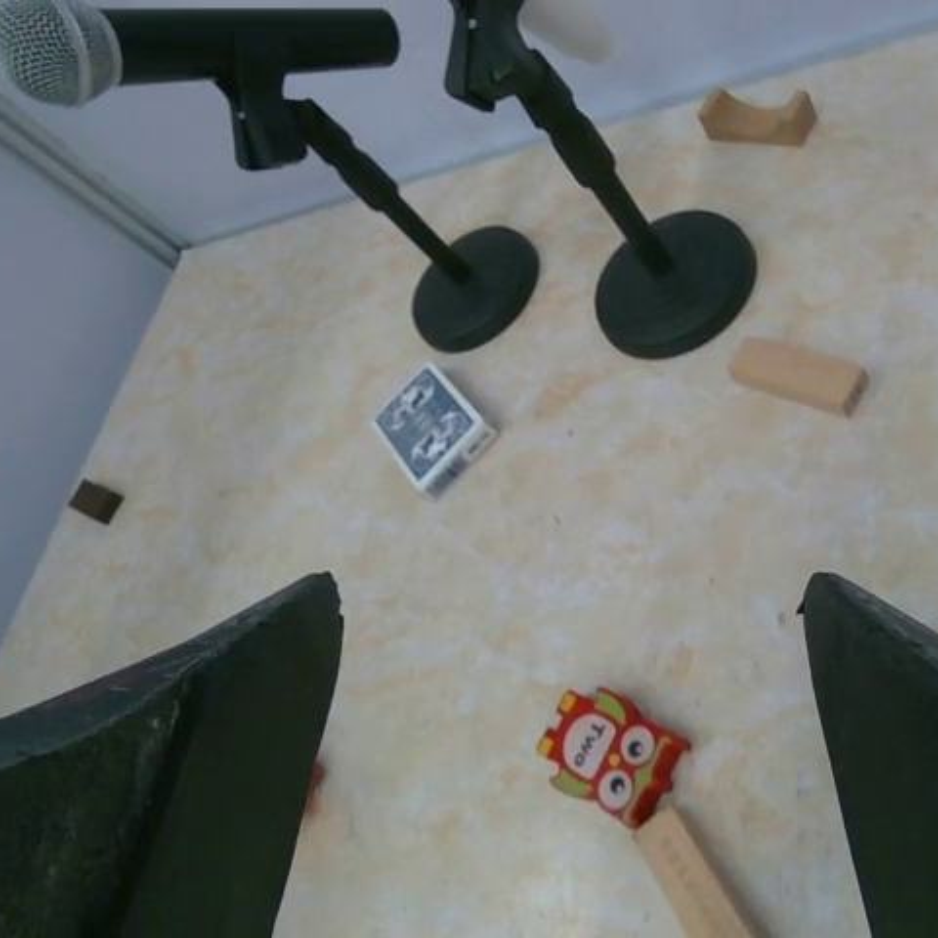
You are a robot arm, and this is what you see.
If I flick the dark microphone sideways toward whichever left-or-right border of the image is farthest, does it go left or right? right
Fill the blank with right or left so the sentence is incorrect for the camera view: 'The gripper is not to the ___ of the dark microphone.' right
